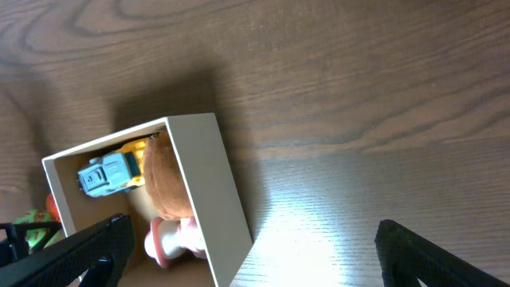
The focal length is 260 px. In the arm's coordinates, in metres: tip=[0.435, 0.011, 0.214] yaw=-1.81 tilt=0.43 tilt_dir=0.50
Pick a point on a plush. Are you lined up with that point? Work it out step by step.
Plush: pixel (166, 179)
Spot straight below the gripper: (309, 150)
Gap right in the picture ≈ -0.139 m
Gap up in the picture ≈ -0.026 m
Picture right, in the arm's axes = (cos(yaw), sin(yaw)) = (cos(-1.81), sin(-1.81)) = (-0.237, -0.972)
Picture up, in the arm's axes = (-sin(yaw), cos(yaw)) = (0.972, -0.237)
Move = gap right × picture right + gap up × picture up = -0.139 × (-0.237, -0.972) + (-0.026) × (0.972, -0.237) = (0.008, 0.141) m
New position = tip + move = (0.435, 0.011) + (0.008, 0.141) = (0.443, 0.152) m
Distance to move = √(0.008² + 0.141²) = 0.141 m
Lined up (within 0.02 m)? 0.141 ≥ 0.02, so no
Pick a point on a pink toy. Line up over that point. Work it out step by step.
Pink toy: pixel (172, 238)
Spot straight below the gripper: (309, 150)
Gap right in the picture ≈ -0.162 m
Gap up in the picture ≈ -0.115 m
Picture right, in the arm's axes = (cos(yaw), sin(yaw)) = (cos(-1.81), sin(-1.81)) = (-0.237, -0.972)
Picture up, in the arm's axes = (-sin(yaw), cos(yaw)) = (0.972, -0.237)
Move = gap right × picture right + gap up × picture up = -0.162 × (-0.237, -0.972) + (-0.115) × (0.972, -0.237) = (-0.073, 0.185) m
New position = tip + move = (0.435, 0.011) + (-0.073, 0.185) = (0.362, 0.196) m
Distance to move = √((-0.073)² + 0.185²) = 0.199 m
Already lined up (within 0.02 m)? 0.199 ≥ 0.02, so no
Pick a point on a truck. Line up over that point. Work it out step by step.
Truck: pixel (111, 172)
Spot straight below the gripper: (309, 150)
Gap right in the picture ≈ -0.229 m
Gap up in the picture ≈ -0.029 m
Picture right, in the arm's axes = (cos(yaw), sin(yaw)) = (cos(-1.81), sin(-1.81)) = (-0.237, -0.972)
Picture up, in the arm's axes = (-sin(yaw), cos(yaw)) = (0.972, -0.237)
Move = gap right × picture right + gap up × picture up = -0.229 × (-0.237, -0.972) + (-0.029) × (0.972, -0.237) = (0.026, 0.229) m
New position = tip + move = (0.435, 0.011) + (0.026, 0.229) = (0.461, 0.240) m
Distance to move = √(0.026² + 0.229²) = 0.230 m
Already lined up (within 0.02 m)? 0.230 ≥ 0.02, so no
